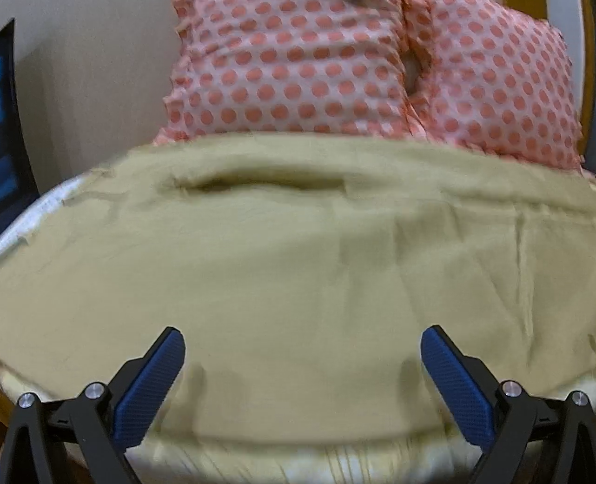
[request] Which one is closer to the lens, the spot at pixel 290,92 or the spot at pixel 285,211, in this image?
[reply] spot at pixel 285,211
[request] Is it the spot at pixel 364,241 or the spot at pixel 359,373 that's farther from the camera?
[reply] spot at pixel 364,241
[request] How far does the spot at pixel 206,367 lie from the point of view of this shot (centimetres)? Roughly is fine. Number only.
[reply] 12
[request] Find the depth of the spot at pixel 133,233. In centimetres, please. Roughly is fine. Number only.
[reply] 21
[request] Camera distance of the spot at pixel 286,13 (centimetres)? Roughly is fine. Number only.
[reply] 39
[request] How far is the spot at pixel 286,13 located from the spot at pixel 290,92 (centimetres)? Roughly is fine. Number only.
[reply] 16
